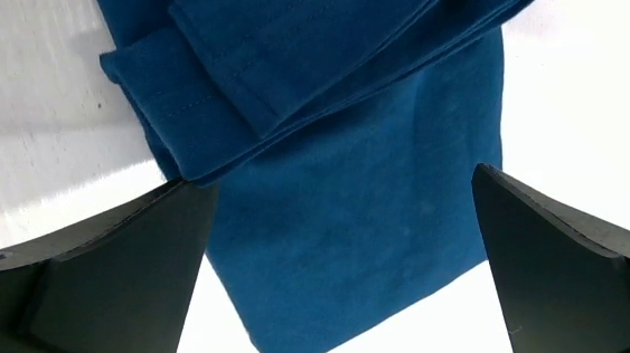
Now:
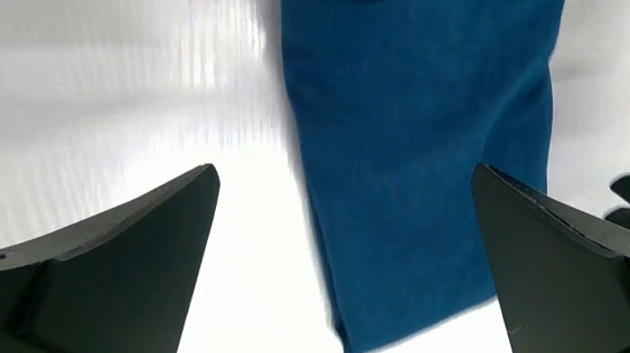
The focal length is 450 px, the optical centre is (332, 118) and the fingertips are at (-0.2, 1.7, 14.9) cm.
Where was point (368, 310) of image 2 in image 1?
[280, 323]
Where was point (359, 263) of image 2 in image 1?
[259, 272]
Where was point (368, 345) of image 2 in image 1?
out of view
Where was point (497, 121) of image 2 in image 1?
[428, 75]
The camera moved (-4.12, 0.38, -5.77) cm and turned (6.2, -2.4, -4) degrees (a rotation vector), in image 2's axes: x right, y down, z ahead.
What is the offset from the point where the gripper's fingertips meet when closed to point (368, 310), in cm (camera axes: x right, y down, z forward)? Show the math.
In image 1: (280, 323)
Lens distortion: small
Without the rotation = (280, 323) rotated by (-6.2, 2.4, 4) degrees = (280, 380)
Shift in x = 280 - 368 = -88 px
Pixels from centre = 280 - 332 = -52 px
Depth = (focal length × move right - pixels from centre × move ahead) / shift = (450 × (-4.12) - (-52) × (-5.77)) / (-88) = (-1854 - 300.04) / (-88) = -2154.04 / (-88) = 24.5 cm
Right of the camera ≈ 2.0 cm
Down from the camera ≈ 10.6 cm
From the fingertips = (right, down, depth) - fingertips = (2.0, 10.6, 24.5) - (-0.2, 1.7, 14.9) = (2.2, 8.9, 9.6) cm
Between the fingers? no
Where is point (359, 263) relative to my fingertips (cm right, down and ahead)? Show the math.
In image 1: (259, 272)
Lens distortion: small
Without the rotation = (259, 272) rotated by (-6.2, 2.4, 4) degrees = (263, 322)
Shift in x = 263 - 359 = -96 px
Pixels from centre = 263 - 332 = -69 px
Depth = (focal length × move right - pixels from centre × move ahead) / shift = (450 × (-4.12) - (-69) × (-5.77)) / (-96) = (-1854 - 398.13) / (-96) = -2252.13 / (-96) = 23.5 cm
Right of the camera = (x - centre x) × depth / focal length = (359 - 332) × 23.5 / 450 = 1.4 cm
Down from the camera = (y - centre y) × depth / focal length = (263 - 118) × 23.5 / 450 = 7.6 cm
From the fingertips = (right, down, depth) - fingertips = (1.4, 7.6, 23.5) - (-0.2, 1.7, 14.9) = (1.6, 5.9, 8.6) cm
Between the fingers? no
